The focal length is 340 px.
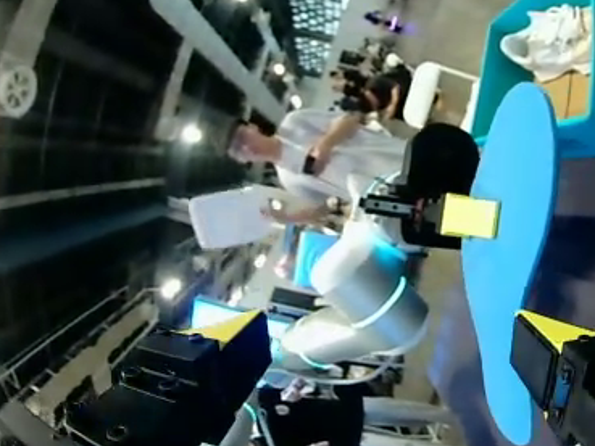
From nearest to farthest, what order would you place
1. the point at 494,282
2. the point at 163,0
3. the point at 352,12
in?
the point at 494,282 → the point at 163,0 → the point at 352,12

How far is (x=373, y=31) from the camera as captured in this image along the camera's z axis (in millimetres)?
6281

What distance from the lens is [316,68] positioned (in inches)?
279.77

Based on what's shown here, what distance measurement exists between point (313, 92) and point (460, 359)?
7.295 m

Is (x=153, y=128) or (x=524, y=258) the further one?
(x=153, y=128)

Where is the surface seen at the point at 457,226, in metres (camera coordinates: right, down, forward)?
(0.097, 0.003, 0.191)

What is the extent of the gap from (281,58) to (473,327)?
25.217 feet

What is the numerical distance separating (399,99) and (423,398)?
335.8 cm

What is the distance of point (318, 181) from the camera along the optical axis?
5.345 feet

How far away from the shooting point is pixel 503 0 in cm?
216.5

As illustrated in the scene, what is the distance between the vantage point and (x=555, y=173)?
124 mm

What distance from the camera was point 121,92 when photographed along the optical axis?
436.8 cm

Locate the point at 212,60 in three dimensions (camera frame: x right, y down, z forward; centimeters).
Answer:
(-185.9, -308.8, 604.9)

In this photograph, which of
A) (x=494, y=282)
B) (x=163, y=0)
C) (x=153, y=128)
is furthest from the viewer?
(x=153, y=128)

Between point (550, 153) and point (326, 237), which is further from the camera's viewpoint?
point (326, 237)

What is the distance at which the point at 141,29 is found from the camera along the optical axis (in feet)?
13.675

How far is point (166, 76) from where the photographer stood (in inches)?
204.88

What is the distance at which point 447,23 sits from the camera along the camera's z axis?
3.731 m

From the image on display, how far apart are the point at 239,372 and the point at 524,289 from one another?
0.140m

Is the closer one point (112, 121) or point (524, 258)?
point (524, 258)

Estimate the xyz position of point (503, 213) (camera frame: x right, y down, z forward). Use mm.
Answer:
(113, -4, 163)

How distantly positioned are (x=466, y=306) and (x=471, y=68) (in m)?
2.969

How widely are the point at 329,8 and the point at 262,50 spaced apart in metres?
1.847
